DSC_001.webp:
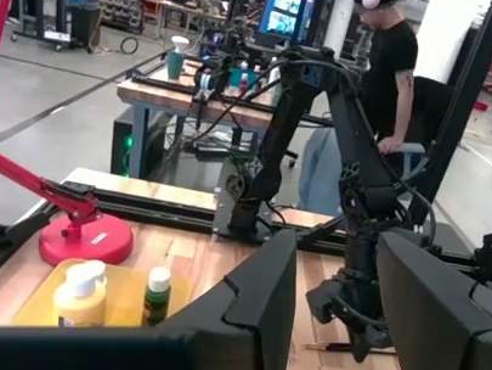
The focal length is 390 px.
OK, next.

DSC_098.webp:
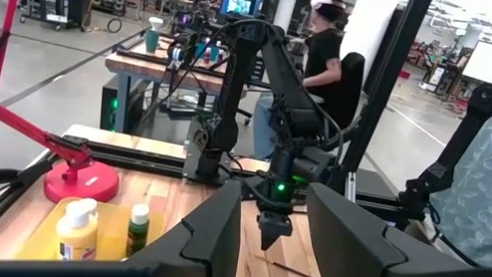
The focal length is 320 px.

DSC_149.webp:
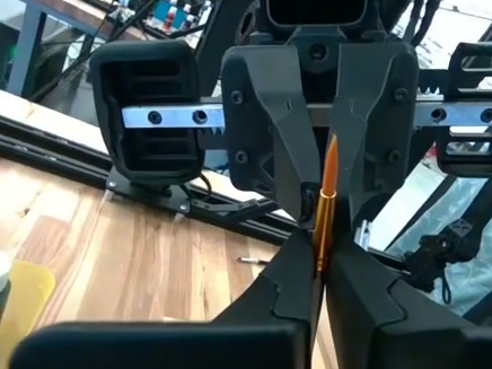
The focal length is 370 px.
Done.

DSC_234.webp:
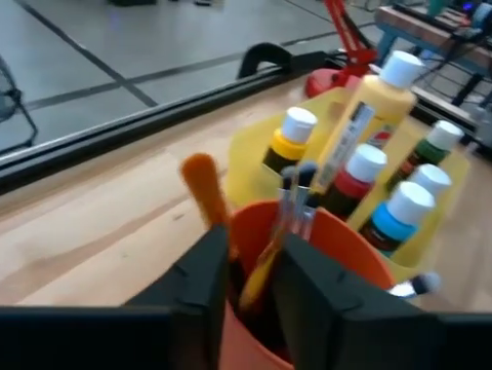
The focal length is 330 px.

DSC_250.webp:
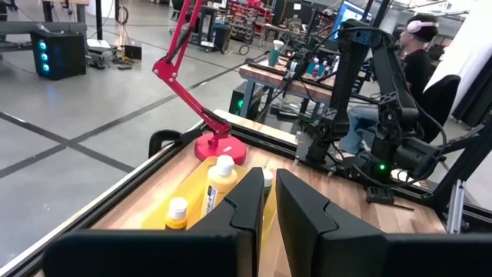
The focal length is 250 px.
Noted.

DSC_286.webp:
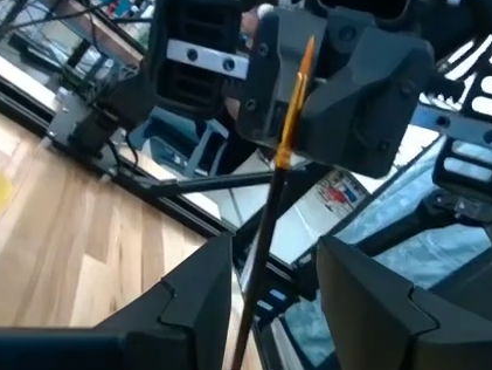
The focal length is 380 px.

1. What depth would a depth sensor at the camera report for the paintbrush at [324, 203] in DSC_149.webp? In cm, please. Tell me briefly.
9 cm.
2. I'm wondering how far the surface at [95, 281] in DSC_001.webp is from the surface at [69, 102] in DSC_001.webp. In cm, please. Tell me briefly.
approx 382 cm
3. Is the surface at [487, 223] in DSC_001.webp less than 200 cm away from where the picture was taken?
no
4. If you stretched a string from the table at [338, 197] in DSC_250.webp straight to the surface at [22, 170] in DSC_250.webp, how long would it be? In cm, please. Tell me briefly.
Approximately 190 cm.
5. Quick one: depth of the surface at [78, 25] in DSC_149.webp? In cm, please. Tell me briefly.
Close to 141 cm.
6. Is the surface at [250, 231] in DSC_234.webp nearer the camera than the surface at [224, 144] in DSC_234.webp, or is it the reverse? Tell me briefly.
Going with the surface at [250, 231] in DSC_234.webp.
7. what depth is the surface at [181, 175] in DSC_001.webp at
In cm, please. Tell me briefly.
The surface at [181, 175] in DSC_001.webp sits about 276 cm away.
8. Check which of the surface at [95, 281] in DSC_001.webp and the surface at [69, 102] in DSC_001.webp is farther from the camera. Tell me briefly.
The surface at [69, 102] in DSC_001.webp is further.
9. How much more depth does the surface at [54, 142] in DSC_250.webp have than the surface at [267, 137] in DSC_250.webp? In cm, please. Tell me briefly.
Depth difference is 104 cm.
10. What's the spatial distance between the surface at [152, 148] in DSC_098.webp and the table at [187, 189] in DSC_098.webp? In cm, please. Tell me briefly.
My estimate is 19 cm.
